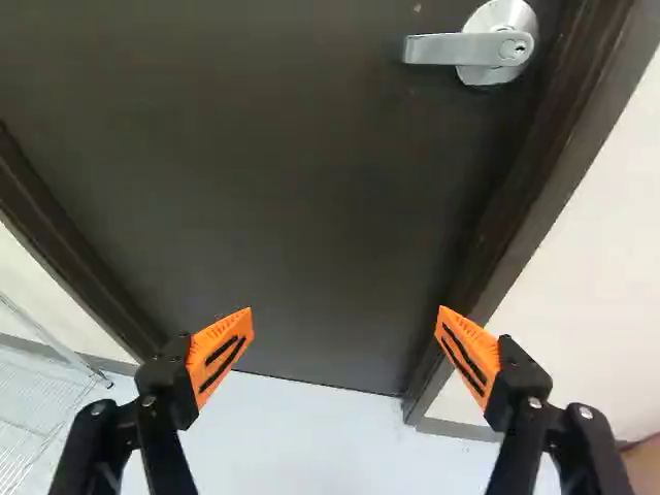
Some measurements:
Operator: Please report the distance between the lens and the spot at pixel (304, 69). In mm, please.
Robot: About 318 mm
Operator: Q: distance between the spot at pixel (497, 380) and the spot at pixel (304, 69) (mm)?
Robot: About 384 mm
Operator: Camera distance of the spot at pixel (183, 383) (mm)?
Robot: About 112 mm
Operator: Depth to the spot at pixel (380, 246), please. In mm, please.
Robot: About 480 mm
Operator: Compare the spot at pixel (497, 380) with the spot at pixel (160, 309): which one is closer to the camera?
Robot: The spot at pixel (497, 380)
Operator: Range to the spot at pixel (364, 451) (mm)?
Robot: About 768 mm
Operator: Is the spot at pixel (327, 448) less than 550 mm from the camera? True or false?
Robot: False
